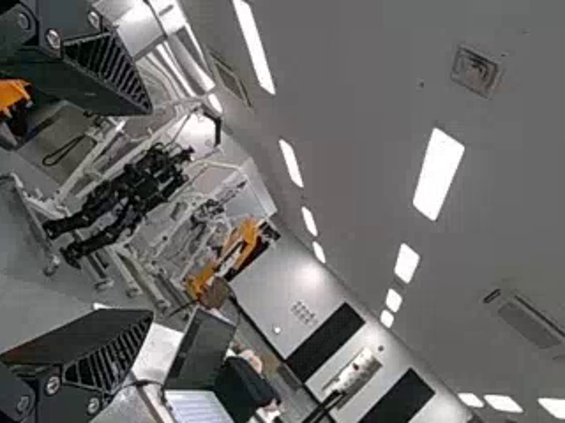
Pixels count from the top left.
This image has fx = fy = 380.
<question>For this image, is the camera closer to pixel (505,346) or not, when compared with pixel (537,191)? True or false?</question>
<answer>false</answer>
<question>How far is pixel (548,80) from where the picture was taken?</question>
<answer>1.83 m</answer>
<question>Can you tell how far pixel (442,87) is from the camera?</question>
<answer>2.45 m</answer>
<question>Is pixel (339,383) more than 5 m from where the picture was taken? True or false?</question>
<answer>true</answer>
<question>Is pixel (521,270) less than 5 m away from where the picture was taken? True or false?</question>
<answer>true</answer>
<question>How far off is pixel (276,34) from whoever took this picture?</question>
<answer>3.77 m</answer>
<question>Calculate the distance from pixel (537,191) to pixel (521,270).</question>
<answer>1.07 m</answer>
